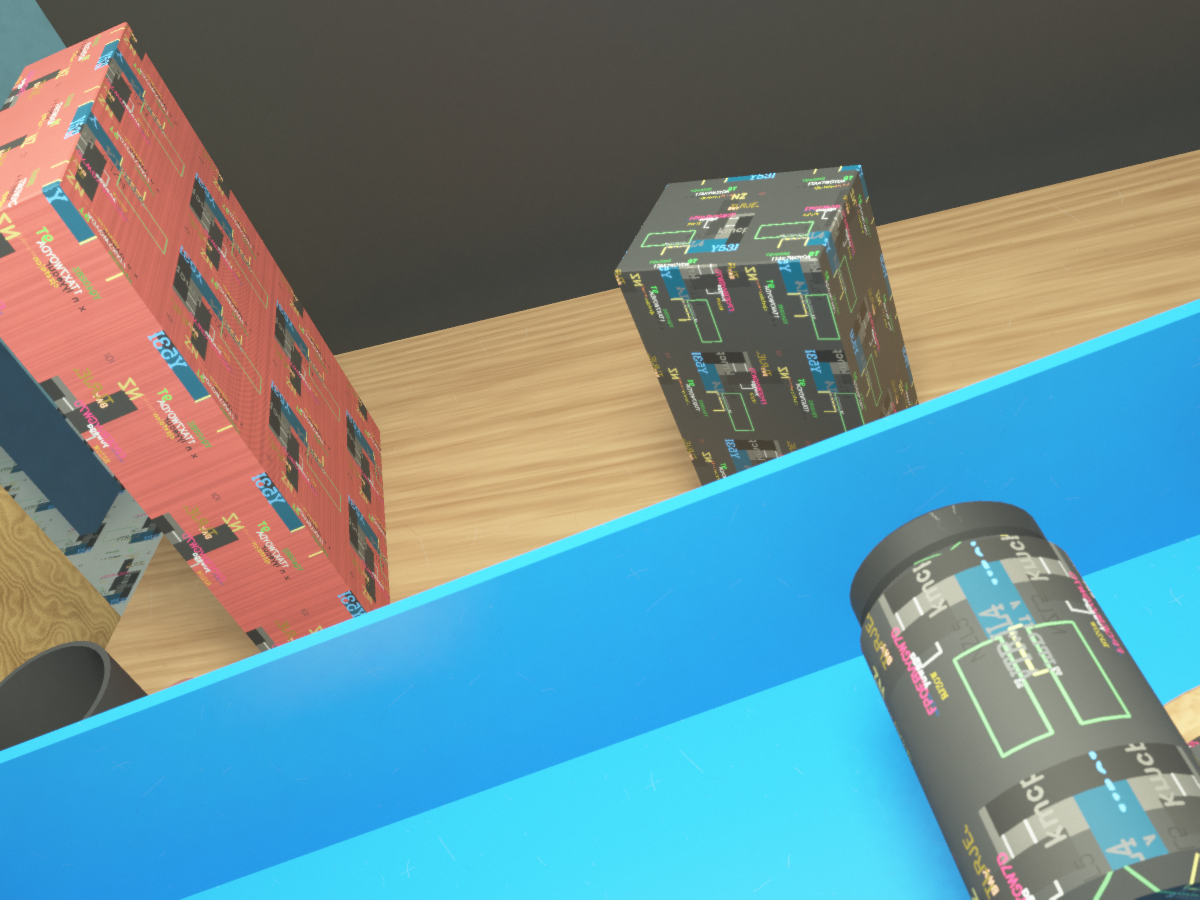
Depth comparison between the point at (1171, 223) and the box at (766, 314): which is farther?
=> Farther: the point at (1171, 223)
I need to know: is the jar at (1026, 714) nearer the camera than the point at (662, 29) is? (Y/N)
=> Y
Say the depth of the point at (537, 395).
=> I'd say 76.0 cm.
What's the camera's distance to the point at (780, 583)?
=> Approximately 49.2 cm.
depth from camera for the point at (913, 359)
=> It's 66.1 cm away.
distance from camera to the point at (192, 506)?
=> It's roughly 55.9 cm from the lens.
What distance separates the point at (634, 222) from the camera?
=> I'd estimate 85.2 cm.
